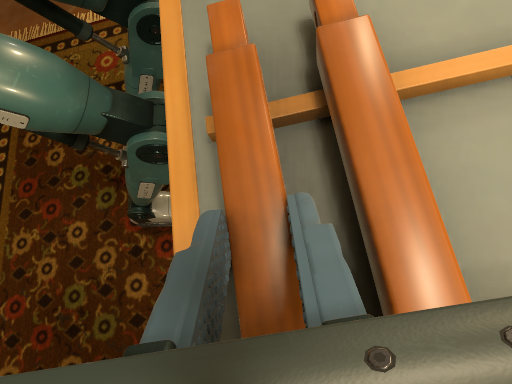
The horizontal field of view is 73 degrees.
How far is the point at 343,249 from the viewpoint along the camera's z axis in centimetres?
17.7

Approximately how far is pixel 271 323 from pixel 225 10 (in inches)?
6.71

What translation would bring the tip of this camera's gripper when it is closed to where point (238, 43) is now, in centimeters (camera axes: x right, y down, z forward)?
(-1.1, -9.4, 3.7)

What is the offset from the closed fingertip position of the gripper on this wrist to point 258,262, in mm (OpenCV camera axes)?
(0, 16, -9)

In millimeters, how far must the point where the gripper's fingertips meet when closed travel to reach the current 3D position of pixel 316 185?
54

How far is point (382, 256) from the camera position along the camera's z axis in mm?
135

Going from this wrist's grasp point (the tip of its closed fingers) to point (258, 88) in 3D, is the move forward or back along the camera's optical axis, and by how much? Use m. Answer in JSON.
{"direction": "forward", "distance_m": 0.020}

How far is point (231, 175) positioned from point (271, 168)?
19 millimetres

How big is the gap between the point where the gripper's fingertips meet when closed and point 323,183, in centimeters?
5.6

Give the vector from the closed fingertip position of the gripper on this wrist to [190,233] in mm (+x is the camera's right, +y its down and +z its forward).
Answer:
(-38, 11, 44)

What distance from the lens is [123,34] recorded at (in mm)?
1334

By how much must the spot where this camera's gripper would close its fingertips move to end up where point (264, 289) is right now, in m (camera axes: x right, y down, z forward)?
(0.002, 0.026, -0.014)

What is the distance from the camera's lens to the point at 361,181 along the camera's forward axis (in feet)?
0.48

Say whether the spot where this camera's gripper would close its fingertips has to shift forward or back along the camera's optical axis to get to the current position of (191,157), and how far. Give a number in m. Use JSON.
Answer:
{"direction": "forward", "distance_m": 0.060}

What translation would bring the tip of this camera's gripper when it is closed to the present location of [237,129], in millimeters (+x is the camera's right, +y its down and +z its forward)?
(-10, -43, 14)

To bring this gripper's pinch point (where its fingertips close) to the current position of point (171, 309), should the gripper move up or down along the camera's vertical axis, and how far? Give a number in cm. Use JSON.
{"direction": "down", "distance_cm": 1.9}

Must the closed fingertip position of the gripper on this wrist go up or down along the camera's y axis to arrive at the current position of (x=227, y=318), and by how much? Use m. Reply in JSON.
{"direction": "down", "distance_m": 0.052}

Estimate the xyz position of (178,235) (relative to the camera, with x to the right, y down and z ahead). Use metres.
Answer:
(-0.044, 0.025, 0.197)

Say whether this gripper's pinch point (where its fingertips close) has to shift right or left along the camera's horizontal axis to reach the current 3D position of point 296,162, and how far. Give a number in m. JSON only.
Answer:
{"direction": "right", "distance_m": 0.022}
